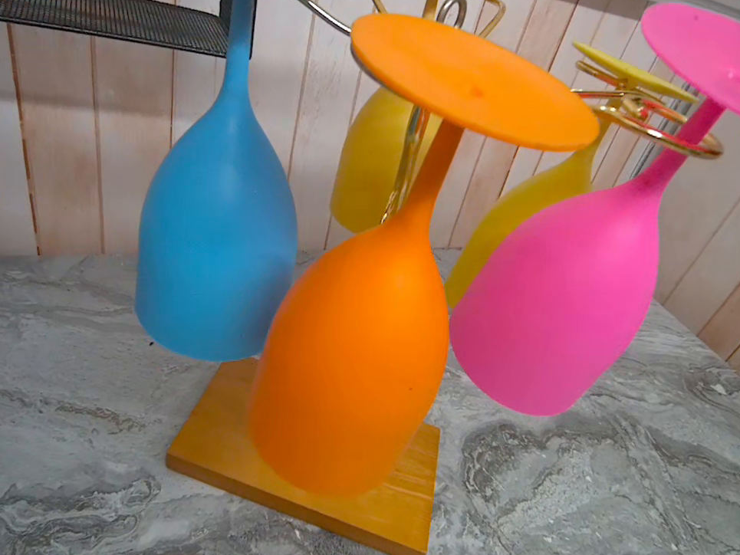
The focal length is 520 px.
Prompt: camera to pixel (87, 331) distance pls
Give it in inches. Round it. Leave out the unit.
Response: 19

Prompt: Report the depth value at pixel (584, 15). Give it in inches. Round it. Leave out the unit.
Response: 28

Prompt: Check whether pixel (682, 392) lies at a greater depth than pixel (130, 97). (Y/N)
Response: Y

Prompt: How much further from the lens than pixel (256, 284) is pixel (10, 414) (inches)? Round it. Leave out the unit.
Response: 6

